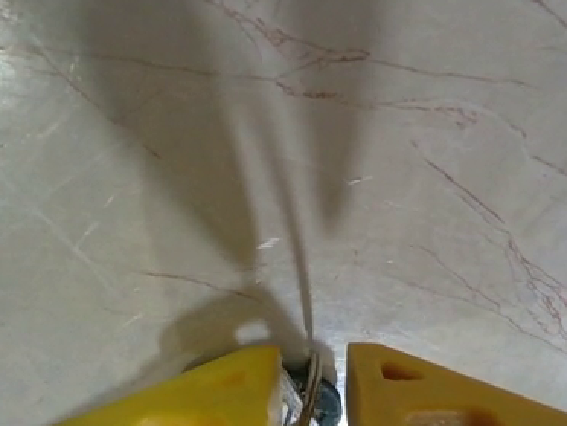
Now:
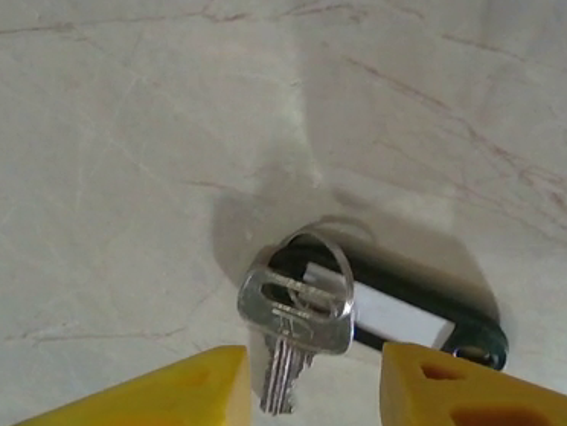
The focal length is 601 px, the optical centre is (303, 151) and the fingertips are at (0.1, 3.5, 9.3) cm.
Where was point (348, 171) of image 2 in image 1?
[366, 271]
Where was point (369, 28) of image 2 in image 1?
[469, 136]
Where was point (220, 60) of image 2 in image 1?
[272, 139]
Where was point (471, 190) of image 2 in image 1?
[481, 292]
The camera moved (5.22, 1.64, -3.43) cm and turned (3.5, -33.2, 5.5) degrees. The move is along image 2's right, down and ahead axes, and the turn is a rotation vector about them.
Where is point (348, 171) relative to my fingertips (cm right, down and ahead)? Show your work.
Same point in image 1: (366, 271)
Lens distortion: small
With the camera's turn undone = (366, 271) rotated by (-3.5, 33.2, -5.5) degrees = (817, 323)
Disparity in x = 817 - 348 = 469 px
Pixels from centre = 817 - 303 = 514 px
Depth = (focal length * move right - pixels from centre * move ahead) / disparity = (601 * 5.22 - 514 * (-3.43)) / 469 = (3137.22 - (-1763.02)) / 469 = 4900.24 / 469 = 10.4 cm
Right of the camera = (x - centre x) * depth / focal length = (348 - 303) * 10.4 / 601 = 0.8 cm
Down from the camera = (y - centre y) * depth / focal length = (171 - 151) * 10.4 / 601 = 0.3 cm
From the fingertips = (right, down, depth) - fingertips = (0.8, 0.3, 10.4) - (0.1, 3.5, 9.3) = (0.7, -3.2, 1.1) cm
Between the fingers? no
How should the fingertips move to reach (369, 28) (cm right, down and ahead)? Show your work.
Same point in image 1: (469, 136)
Lens distortion: small
With the camera's turn undone = (469, 136) rotated by (-3.5, 33.2, -5.5) degrees = (983, 130)
Disparity in x = 983 - 369 = 614 px
Pixels from centre = 983 - 303 = 680 px
Depth = (focal length * move right - pixels from centre * move ahead) / disparity = (601 * 5.22 - 680 * (-3.43)) / 614 = (3137.22 - (-2332.4)) / 614 = 5469.62 / 614 = 8.9 cm
Right of the camera = (x - centre x) * depth / focal length = (369 - 303) * 8.9 / 601 = 1.0 cm
Down from the camera = (y - centre y) * depth / focal length = (28 - 151) * 8.9 / 601 = -1.8 cm
From the fingertips = (right, down, depth) - fingertips = (1.0, -1.8, 8.9) - (0.1, 3.5, 9.3) = (0.9, -5.3, -0.4) cm
Between the fingers? no
